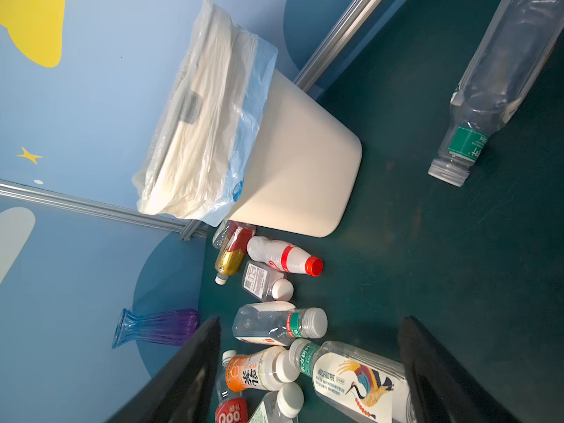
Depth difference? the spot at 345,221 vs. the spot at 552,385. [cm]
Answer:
about 23.3 cm
